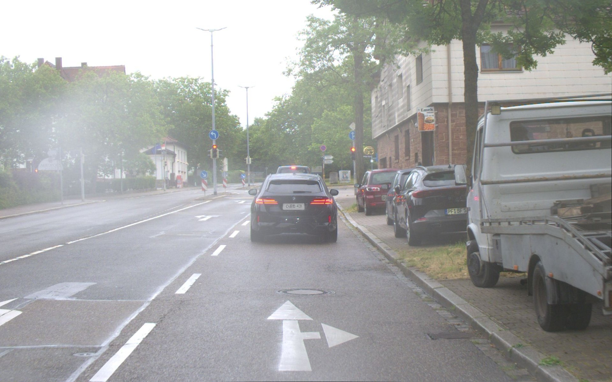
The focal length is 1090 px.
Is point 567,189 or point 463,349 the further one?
point 567,189

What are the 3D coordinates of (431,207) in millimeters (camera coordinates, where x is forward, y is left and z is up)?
(20260, -2357, -371)

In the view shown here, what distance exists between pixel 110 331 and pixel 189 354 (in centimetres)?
139

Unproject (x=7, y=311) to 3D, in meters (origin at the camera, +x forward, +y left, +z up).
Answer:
(11.69, 3.18, -1.32)

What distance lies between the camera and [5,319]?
36.0ft

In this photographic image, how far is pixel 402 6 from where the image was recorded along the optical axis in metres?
17.9

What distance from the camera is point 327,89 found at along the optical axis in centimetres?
4428

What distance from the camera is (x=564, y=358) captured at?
8.28 m

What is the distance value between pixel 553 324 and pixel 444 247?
10266 mm

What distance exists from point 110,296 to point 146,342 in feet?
11.5

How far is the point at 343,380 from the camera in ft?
26.0

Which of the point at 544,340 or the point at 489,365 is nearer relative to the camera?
the point at 489,365

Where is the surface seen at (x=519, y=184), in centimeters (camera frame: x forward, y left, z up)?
(1230, -243, 3)

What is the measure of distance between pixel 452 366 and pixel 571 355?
36.5 inches

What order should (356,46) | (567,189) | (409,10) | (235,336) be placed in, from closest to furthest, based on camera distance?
(235,336)
(567,189)
(409,10)
(356,46)

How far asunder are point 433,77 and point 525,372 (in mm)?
33993

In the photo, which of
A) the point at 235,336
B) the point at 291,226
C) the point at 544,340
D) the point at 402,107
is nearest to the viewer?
the point at 544,340

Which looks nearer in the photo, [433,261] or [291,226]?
[433,261]

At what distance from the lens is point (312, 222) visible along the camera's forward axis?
2283 cm

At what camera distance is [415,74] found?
47.6m

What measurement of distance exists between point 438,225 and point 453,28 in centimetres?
387

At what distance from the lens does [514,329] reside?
32.6 feet

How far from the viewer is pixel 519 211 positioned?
484 inches
